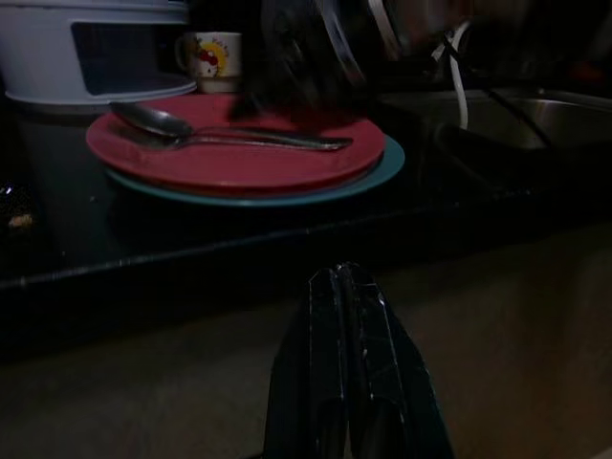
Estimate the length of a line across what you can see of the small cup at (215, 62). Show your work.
Actual size ≈ 7.6 cm
Opposite edges: (188, 62), (241, 62)
Size in the image = 241 − 188 = 53 px
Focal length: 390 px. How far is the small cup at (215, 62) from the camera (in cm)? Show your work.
Depth = focal length × actual size / size in the image = 390 × 7.6 / 53 = 55.9 cm
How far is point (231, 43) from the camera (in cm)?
55.7
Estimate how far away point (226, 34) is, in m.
0.547
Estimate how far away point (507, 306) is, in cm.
39.1
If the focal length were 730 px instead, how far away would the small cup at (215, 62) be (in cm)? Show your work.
Depth = focal length × actual size / size in the image = 730 × 7.6 / 53 = 104.7 cm
